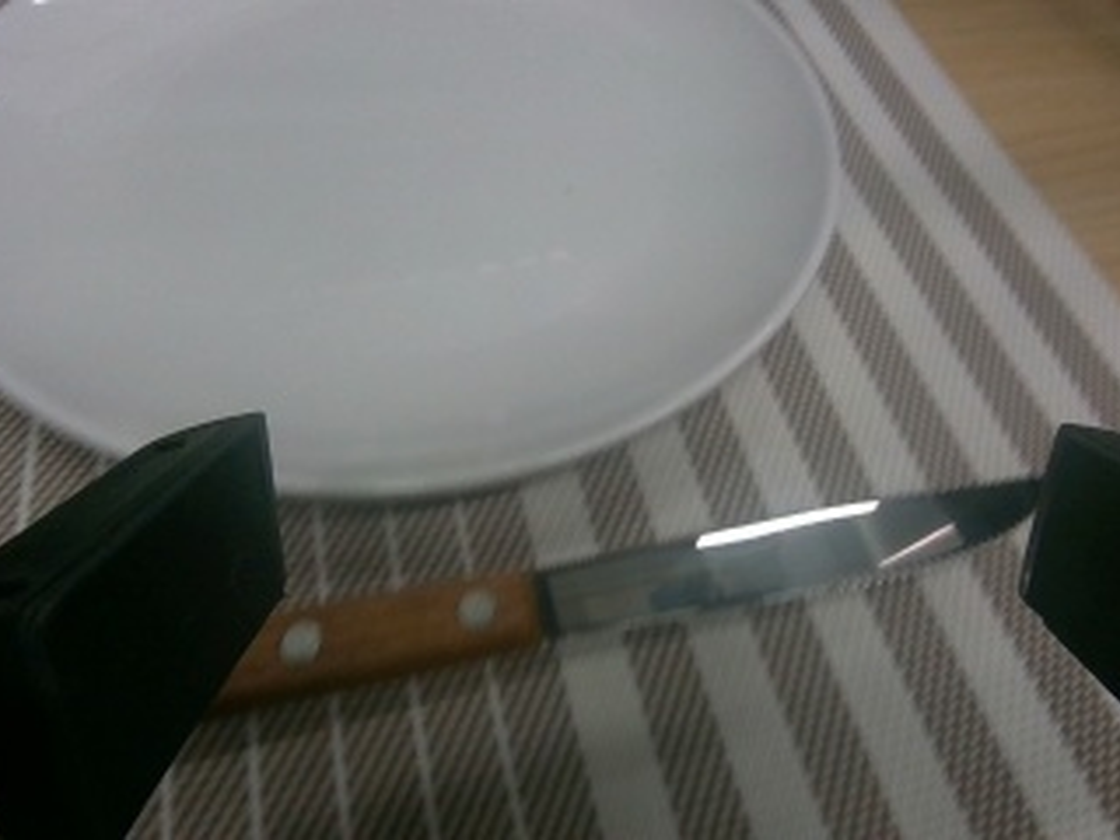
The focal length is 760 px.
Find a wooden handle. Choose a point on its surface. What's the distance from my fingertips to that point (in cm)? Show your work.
Where the fingertips would meet: at (645, 471), depth ≈ 11.4 cm
Wooden handle: at (365, 638), depth ≈ 11.7 cm
Forward = object depth - fingertip depth = 11.7 - 11.4 = 0.3 cm
Right of the fingertips ≈ -4.3 cm
Down from the fingertips ≈ 2.6 cm
Total distance = sqrt(forward^2 + right^2 + down^2) = sqrt(0.3^2 + (-4.3)^2 + 2.6^2) = 5.0 cm
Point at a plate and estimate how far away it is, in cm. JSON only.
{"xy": [428, 225], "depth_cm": 17.5}
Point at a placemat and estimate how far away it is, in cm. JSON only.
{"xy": [876, 708], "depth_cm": 12.7}
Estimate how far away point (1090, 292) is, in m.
0.181
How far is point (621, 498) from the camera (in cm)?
14.4
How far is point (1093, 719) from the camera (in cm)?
12.8
